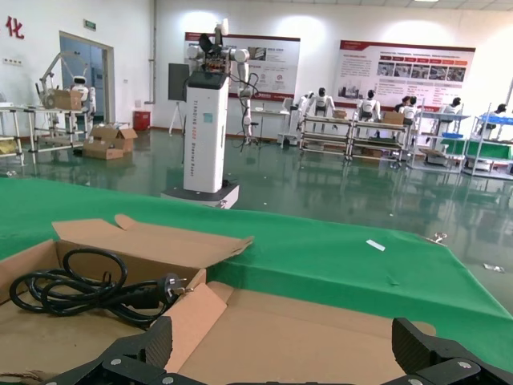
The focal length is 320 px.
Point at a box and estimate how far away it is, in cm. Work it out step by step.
Pixel: (393, 118)
Endpoints: (383, 116), (403, 119)
Size in pixels = √((403 - 383)² + (119 - 116)²) = 20 px
Physical size ≈ 33.8 cm
Depth = focal length · physical size / size in pixels = 320 · 33.8 / 20 = 540.8 cm
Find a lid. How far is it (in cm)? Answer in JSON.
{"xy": [170, 245], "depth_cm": 55.7}
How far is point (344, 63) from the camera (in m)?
6.10
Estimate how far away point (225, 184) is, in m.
2.97
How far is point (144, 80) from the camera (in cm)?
678.2
